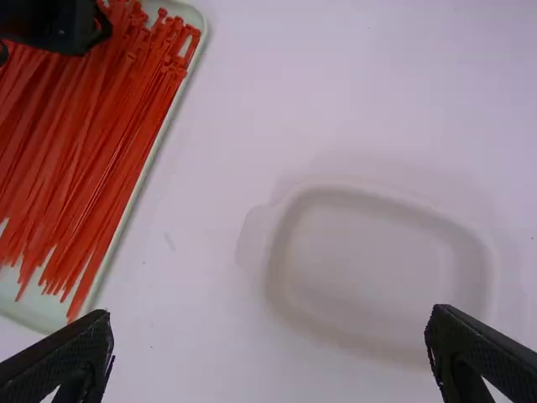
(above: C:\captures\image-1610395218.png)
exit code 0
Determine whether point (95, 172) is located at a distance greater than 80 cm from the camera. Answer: No
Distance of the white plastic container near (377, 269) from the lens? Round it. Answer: Approx. 31 cm
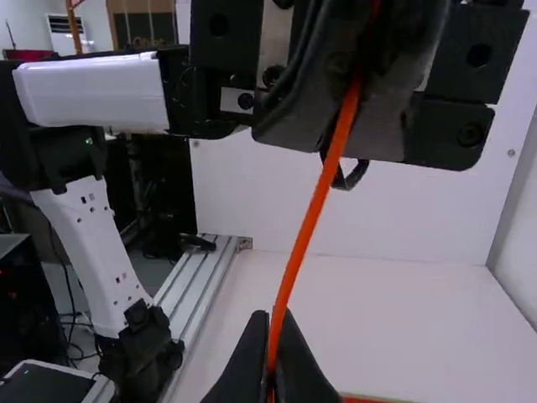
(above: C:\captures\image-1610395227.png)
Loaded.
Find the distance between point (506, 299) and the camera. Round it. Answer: Approx. 74 cm
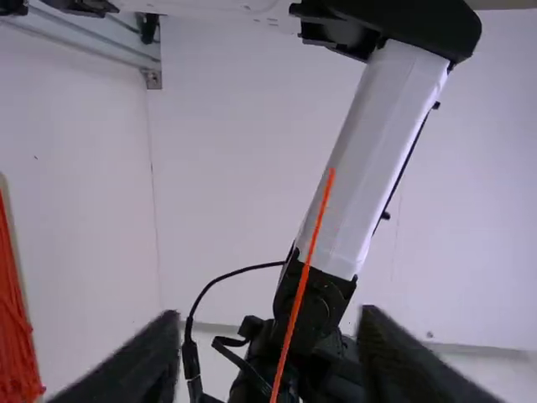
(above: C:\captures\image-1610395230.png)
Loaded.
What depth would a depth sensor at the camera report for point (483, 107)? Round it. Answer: Approx. 69 cm
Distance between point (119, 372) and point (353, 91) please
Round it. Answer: Approx. 74 cm
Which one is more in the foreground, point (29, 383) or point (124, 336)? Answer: Point (29, 383)
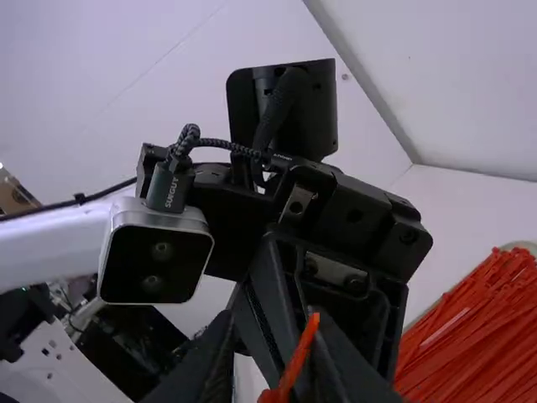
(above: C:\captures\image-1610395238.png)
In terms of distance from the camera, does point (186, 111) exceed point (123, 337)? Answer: No
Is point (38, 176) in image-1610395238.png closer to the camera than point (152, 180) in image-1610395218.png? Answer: No
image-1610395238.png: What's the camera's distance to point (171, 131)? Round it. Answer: Approx. 77 cm
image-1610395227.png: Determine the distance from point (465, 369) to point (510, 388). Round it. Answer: Approx. 7 cm
